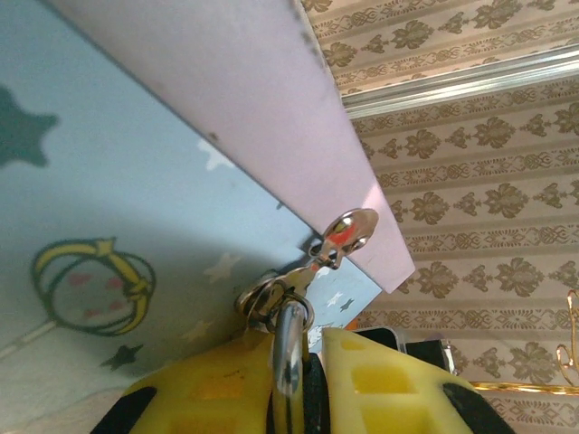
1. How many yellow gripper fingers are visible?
There are two yellow gripper fingers visible.
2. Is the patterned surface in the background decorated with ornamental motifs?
Yes, it is.
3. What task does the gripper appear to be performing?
Handling the box's metal fastening.
4. Range to the padlock located at x=288, y=347 (centimetres)? Number only.
6.8
